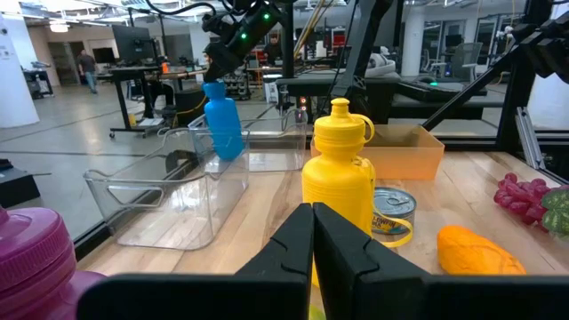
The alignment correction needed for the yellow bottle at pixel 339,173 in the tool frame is 3.6 cm to the right and 4.3 cm down.
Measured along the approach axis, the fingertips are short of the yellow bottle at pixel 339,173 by 14.4 cm.
